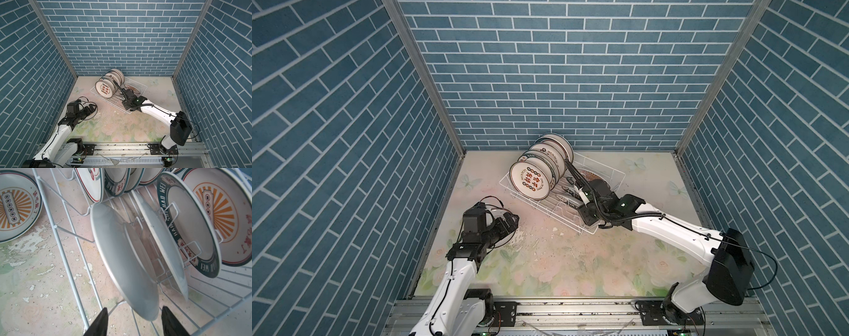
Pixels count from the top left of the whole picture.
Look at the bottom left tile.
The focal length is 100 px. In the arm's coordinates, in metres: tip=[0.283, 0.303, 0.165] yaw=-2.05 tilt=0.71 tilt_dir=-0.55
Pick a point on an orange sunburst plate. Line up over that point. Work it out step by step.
Orange sunburst plate: at (224, 214)
Where the gripper would land: (132, 312)
Gap right in the image ≈ 0.148 m
Gap up in the image ≈ 0.121 m
Image right, in the arm's axes = (cos(yaw), sin(yaw)) = (cos(-2.05), sin(-2.05)) = (-0.461, -0.887)
Image up, in the arm's axes = (-sin(yaw), cos(yaw)) = (0.887, -0.461)
Move = gap right × image right + gap up × image up = 0.148 × (-0.461, -0.887) + 0.121 × (0.887, -0.461) = (0.039, -0.187) m
New position = tip + move = (0.283, 0.303) + (0.039, -0.187) = (0.322, 0.116) m
Distance to move = √(0.039² + (-0.187)²) = 0.191 m
Lined up before the move (within 0.02 m)? 0.191 ≥ 0.02, so no
